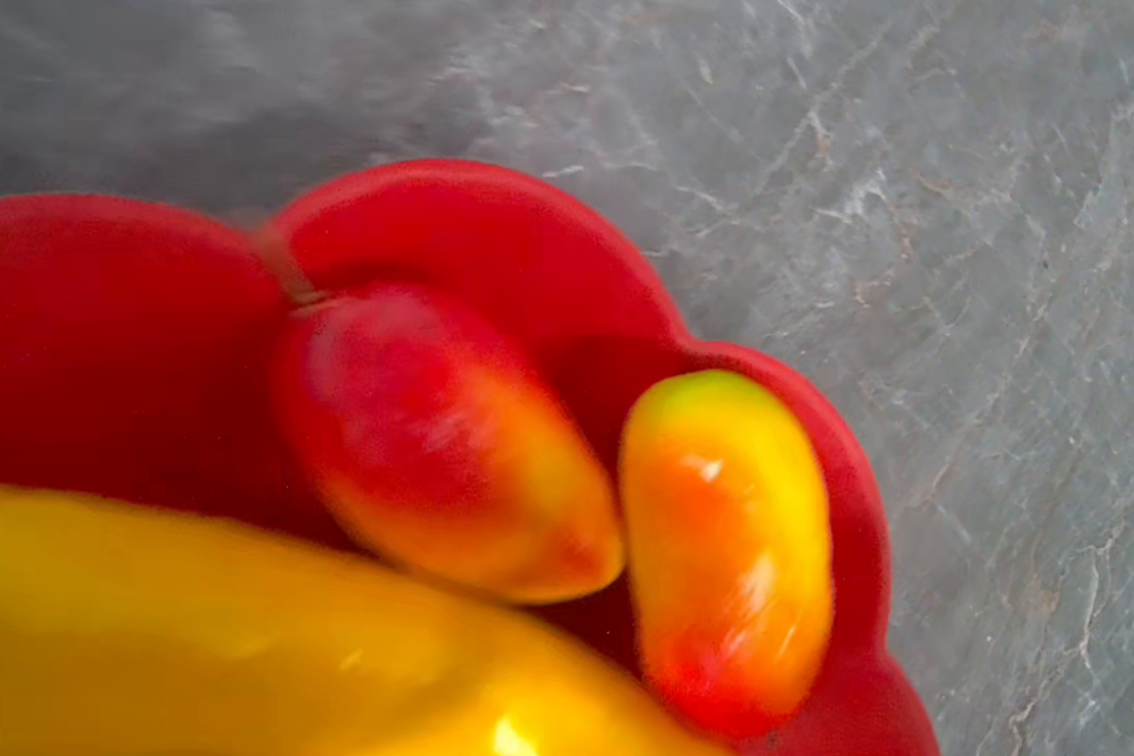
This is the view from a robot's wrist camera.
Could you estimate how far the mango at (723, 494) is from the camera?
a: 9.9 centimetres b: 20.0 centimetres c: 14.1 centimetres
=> c
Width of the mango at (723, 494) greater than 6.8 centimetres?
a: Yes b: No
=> b
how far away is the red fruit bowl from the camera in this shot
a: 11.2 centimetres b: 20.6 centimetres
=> a
